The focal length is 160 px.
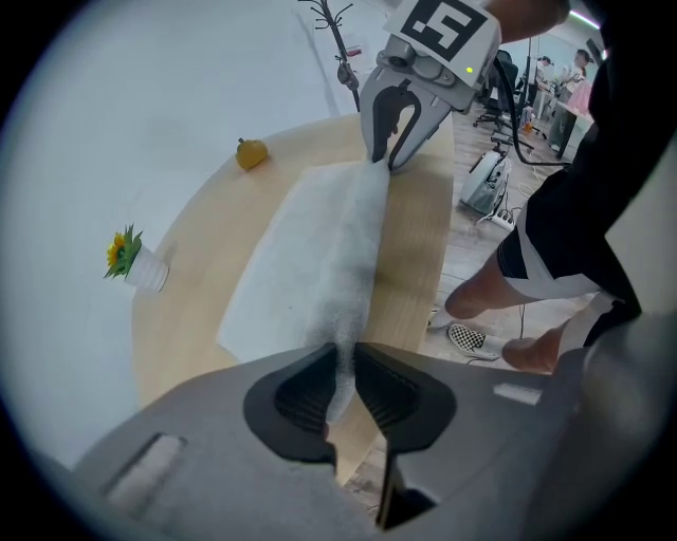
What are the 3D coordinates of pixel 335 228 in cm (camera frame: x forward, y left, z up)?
(17.3, 0.6, 4.3)

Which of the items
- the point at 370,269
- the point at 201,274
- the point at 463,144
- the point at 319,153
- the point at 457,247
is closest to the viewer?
the point at 370,269

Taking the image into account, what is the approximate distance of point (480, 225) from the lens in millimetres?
845

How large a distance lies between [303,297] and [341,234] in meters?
0.077

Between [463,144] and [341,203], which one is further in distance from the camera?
[463,144]

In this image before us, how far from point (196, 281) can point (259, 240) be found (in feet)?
0.517

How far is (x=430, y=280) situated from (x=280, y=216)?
0.209m

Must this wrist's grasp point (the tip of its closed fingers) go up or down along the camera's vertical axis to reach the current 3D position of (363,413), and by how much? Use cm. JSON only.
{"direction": "down", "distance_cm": 5.5}

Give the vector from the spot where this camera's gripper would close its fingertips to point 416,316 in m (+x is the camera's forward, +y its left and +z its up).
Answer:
(0.004, -0.050, 0.015)

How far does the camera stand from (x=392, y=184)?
0.185m

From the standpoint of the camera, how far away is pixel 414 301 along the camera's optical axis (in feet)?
0.391

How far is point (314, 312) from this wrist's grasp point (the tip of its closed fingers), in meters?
0.048

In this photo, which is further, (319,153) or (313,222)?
(319,153)

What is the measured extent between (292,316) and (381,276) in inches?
3.52

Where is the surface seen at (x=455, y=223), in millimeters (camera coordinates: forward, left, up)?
(919, -769, 295)

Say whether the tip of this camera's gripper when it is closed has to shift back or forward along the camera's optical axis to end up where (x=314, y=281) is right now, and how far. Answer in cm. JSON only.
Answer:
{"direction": "forward", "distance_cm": 4.3}

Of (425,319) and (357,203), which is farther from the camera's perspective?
(357,203)

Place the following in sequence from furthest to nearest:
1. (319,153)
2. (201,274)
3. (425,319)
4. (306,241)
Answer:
1. (319,153)
2. (201,274)
3. (306,241)
4. (425,319)

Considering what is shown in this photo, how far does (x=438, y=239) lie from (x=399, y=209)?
0.054 meters

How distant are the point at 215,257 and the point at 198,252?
0.302ft

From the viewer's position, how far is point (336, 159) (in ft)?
0.836

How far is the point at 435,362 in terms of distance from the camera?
0.218 ft

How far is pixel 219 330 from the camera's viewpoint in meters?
0.163

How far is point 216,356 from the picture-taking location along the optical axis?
0.147 metres

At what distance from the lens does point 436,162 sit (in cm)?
18.3

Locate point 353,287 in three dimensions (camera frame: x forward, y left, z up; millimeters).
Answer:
(140, -11, -18)

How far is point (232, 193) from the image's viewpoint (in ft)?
1.138
